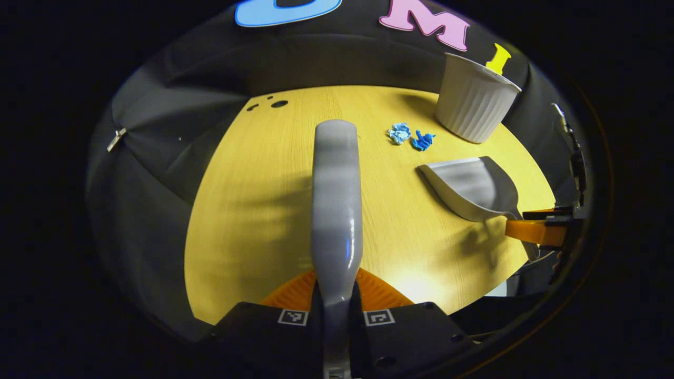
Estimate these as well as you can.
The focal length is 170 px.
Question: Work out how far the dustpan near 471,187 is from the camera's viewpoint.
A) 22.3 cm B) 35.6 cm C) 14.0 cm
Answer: A

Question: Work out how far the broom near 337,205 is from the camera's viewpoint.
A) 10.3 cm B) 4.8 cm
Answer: A

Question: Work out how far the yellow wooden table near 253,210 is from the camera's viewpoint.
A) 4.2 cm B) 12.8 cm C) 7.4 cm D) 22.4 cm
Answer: D

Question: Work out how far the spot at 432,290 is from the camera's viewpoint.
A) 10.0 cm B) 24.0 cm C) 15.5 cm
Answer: C

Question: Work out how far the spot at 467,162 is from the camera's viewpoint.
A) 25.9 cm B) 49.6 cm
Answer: A

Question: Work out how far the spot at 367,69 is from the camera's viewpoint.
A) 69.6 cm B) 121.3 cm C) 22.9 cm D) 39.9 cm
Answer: D

